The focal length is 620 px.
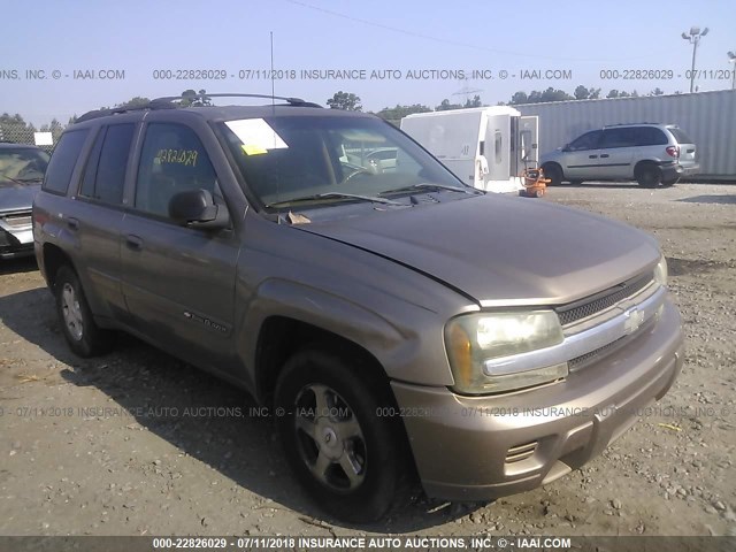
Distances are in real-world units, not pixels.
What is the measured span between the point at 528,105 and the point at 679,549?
2283 centimetres

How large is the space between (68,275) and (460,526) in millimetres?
3668

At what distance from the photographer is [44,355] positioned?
5.04 m

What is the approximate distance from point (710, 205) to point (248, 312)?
12.5 m

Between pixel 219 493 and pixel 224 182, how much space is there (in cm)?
156

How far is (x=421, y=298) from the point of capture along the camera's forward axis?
231 cm

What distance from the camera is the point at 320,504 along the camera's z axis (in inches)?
112

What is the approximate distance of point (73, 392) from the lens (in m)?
4.29

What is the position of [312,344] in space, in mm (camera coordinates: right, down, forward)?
(-250, 307, 2771)

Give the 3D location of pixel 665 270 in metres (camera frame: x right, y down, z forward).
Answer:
(1.56, -0.03, 3.25)

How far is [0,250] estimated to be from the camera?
7.55 m

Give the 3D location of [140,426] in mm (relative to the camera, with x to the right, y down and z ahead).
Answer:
(-1387, 916, 3775)

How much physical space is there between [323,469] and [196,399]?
1.60 metres

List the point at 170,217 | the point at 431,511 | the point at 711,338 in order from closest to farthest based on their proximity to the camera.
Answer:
1. the point at 431,511
2. the point at 170,217
3. the point at 711,338

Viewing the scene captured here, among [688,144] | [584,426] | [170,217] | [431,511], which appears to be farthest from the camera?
[688,144]

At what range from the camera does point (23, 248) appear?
768cm

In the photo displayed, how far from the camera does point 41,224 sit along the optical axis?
5.07 meters

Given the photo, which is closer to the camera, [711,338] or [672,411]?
[672,411]

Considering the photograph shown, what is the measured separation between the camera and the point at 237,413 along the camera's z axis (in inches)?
153

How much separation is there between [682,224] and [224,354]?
917 centimetres

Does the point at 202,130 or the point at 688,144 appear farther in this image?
the point at 688,144

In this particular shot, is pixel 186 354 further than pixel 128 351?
No

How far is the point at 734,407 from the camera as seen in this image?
11.9 ft
